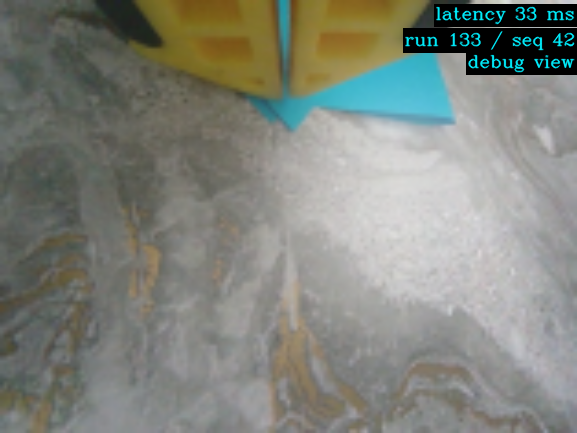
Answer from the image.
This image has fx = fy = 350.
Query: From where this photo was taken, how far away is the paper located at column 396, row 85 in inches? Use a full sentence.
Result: The paper located at column 396, row 85 appears at a camera distance of 4.8 inches.
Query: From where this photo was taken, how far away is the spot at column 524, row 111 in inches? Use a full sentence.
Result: The spot at column 524, row 111 appears at a camera distance of 7.4 inches.
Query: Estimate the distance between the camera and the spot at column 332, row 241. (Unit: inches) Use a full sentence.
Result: Along the camera's viewing axis, the spot at column 332, row 241 is 3.6 inches out.
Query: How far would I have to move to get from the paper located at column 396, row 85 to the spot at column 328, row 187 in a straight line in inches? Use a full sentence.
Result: The 3D distance between the paper located at column 396, row 85 and the spot at column 328, row 187 comes to 2.1 inches.
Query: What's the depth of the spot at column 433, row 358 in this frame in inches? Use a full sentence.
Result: Measured from the camera, the spot at column 433, row 358 is 3.9 inches away.
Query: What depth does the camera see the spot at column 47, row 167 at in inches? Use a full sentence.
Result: The distance between the camera and the spot at column 47, row 167 comes out to 2.4 inches.
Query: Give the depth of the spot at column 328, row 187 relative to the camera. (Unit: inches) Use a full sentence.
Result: The spot at column 328, row 187 lies at roughly 3.7 inches from the camera.
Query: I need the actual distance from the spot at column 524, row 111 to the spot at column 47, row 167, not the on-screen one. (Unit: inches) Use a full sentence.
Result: distance from the spot at column 524, row 111 to the spot at column 47, row 167 is roughly 8.5 inches
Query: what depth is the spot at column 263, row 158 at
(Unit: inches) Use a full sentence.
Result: The distance between the lens and the spot at column 263, row 158 is 3.4 inches.
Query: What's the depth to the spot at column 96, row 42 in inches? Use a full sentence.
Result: Along the camera's viewing axis, the spot at column 96, row 42 is 2.8 inches out.
